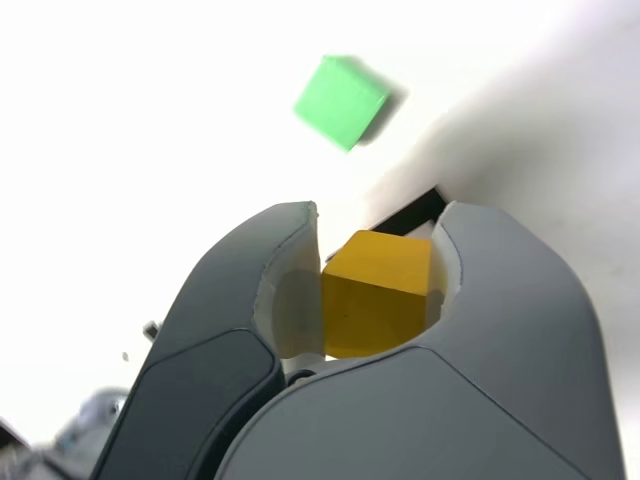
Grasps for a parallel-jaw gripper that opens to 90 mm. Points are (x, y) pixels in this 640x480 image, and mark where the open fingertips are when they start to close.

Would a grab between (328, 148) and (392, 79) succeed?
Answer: Yes

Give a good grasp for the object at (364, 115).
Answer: [[297, 70], [384, 132]]

